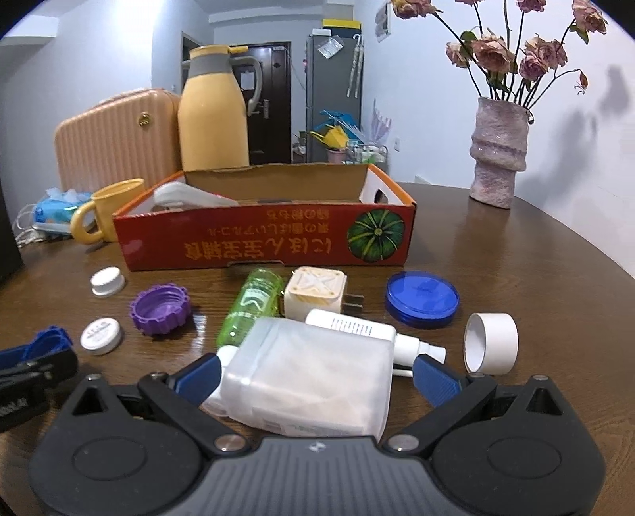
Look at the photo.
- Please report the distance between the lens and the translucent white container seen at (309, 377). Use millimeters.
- About 141 millimeters
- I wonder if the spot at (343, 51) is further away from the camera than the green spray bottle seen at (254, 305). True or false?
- True
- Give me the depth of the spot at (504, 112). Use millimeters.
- About 434 millimeters
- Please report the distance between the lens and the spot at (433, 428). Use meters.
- About 0.061 meters
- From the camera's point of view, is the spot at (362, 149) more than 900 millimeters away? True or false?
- True
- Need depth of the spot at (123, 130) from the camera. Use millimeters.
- About 420 millimeters
